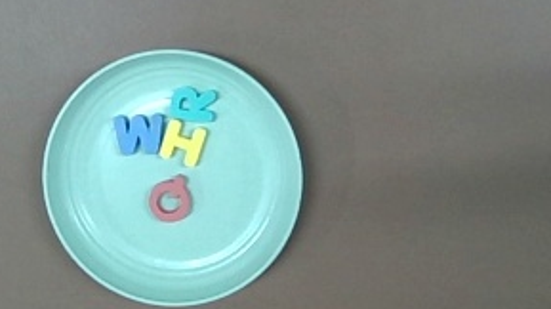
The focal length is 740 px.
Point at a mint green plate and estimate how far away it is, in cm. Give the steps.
Position in the image: (195, 260)
Edges: (42, 177), (302, 177)
Span in pixels = 302 - 42 = 260 px
Real span: about 20.2 cm
Depth = focal length * real span / span in pixels = 740 * 20.2 / 260 = 57.5 cm
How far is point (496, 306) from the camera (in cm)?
59.4
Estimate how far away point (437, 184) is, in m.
0.586
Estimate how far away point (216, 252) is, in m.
0.594
